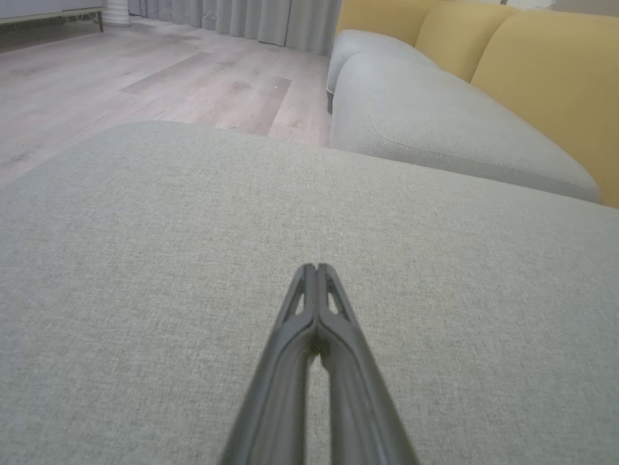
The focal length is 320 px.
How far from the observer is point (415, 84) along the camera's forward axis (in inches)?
37.22

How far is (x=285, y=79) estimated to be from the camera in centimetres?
222.5

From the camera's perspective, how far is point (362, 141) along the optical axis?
677 millimetres

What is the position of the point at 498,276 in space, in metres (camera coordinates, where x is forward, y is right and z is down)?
(0.250, 0.154, 0.035)

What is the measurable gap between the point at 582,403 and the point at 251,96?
6.147 ft

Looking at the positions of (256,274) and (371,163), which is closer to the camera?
(256,274)

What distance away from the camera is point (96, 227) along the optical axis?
0.744ft

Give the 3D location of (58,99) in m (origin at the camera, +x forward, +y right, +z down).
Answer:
(1.276, -1.020, -0.540)

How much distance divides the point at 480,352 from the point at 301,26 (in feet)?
12.515

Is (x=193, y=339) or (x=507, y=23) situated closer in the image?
(x=193, y=339)

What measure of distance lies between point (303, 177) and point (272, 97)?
1.690 metres

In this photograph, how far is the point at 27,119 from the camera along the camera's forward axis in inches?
43.38

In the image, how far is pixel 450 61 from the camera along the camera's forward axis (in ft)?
5.573

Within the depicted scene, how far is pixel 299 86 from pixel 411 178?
200.6 centimetres

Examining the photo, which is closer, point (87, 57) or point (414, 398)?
point (414, 398)

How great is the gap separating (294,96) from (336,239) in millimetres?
1877

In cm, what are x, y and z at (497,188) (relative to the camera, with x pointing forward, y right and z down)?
(41.2, 24.8, -5.8)

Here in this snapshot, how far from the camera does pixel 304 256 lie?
23.2 centimetres

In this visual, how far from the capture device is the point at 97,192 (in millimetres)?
263

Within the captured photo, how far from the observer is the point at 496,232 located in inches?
11.87

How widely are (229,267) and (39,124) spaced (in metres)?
1.300

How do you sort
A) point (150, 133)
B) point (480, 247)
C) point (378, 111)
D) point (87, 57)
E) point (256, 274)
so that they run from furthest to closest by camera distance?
point (87, 57)
point (378, 111)
point (150, 133)
point (480, 247)
point (256, 274)

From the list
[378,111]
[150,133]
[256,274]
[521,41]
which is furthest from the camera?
[521,41]
